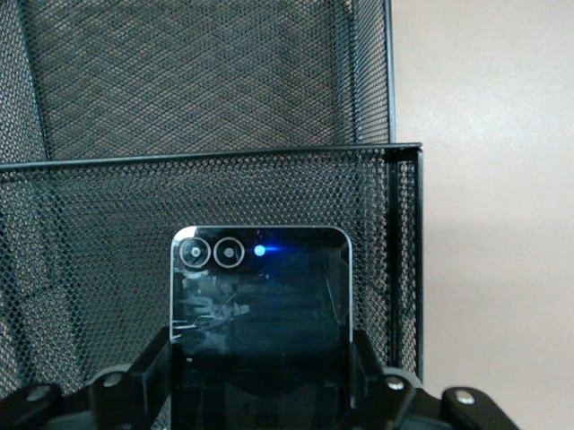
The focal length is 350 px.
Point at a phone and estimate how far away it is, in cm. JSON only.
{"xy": [262, 318], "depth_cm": 13.9}
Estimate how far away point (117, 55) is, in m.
0.268
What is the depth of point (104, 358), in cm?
29.9
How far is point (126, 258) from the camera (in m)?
0.290
